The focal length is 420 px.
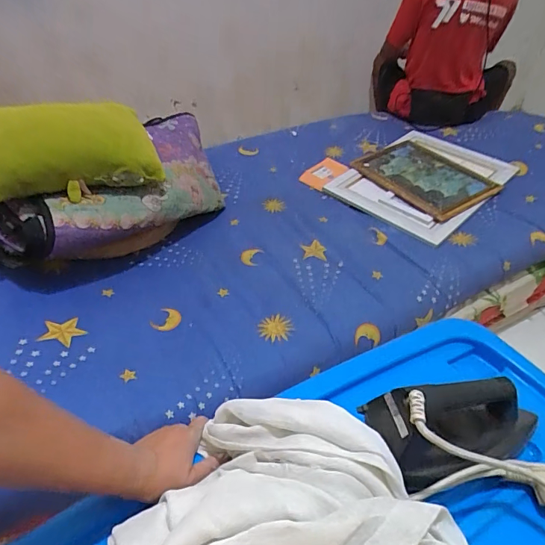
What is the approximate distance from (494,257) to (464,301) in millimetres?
136

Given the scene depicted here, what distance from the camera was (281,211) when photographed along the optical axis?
117.0cm

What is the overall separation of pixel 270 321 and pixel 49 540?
523 mm

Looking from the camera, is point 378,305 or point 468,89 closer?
point 378,305

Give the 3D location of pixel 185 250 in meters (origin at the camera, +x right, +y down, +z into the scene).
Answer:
(-0.217, -0.055, 1.040)

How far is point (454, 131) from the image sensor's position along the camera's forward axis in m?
1.526

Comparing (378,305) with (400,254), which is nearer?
(378,305)

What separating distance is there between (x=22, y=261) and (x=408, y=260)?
0.847 metres

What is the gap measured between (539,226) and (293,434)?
98.4cm

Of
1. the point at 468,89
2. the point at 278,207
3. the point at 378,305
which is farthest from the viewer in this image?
the point at 468,89

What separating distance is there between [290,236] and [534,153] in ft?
2.777

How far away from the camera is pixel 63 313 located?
0.890 meters

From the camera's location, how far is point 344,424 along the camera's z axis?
44.9 cm

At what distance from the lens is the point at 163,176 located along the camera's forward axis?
93.3 cm

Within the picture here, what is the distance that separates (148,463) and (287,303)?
0.516 metres

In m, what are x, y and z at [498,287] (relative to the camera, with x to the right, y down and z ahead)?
(0.572, 0.039, 1.054)

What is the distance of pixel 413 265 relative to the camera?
3.321 feet

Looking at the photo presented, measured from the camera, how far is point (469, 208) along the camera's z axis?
116.7 cm

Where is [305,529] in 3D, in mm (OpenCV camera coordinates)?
(27, 206, 334)

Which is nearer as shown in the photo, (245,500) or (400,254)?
(245,500)

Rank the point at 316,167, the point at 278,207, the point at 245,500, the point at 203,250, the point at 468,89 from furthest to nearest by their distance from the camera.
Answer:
the point at 468,89, the point at 316,167, the point at 278,207, the point at 203,250, the point at 245,500

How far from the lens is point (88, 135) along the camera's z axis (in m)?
0.858

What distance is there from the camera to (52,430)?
0.366 metres
